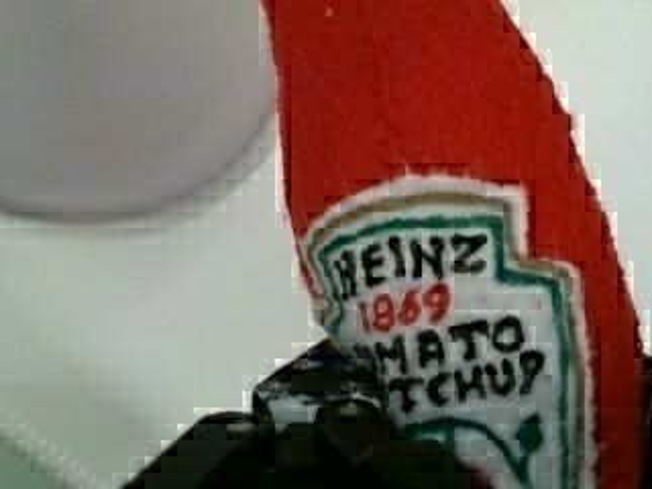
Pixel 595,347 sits 11.6cm from the camera.
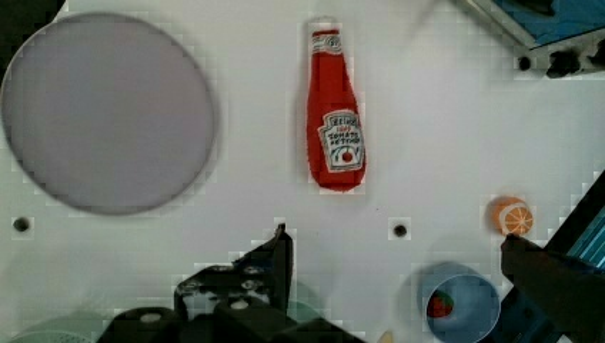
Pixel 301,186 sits 46.9cm from the camera.
